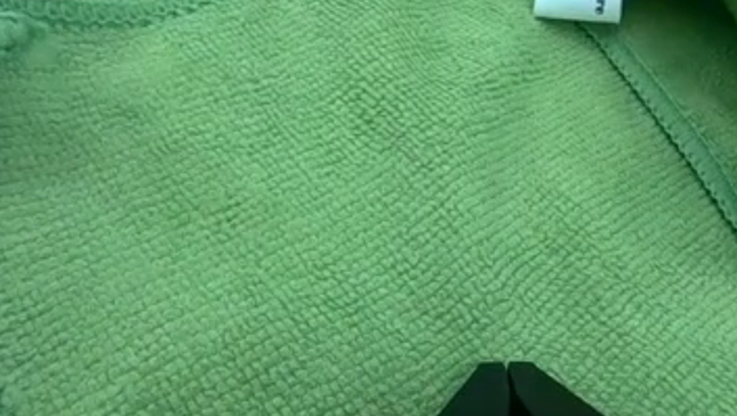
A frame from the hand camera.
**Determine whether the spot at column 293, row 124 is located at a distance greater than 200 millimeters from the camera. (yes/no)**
no

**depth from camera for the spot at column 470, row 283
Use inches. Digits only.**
4.6

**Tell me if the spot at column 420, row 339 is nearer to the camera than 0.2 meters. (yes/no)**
yes

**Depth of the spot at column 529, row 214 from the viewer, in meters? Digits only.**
0.126

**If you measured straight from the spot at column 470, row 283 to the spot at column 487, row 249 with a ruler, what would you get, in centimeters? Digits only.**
0.8

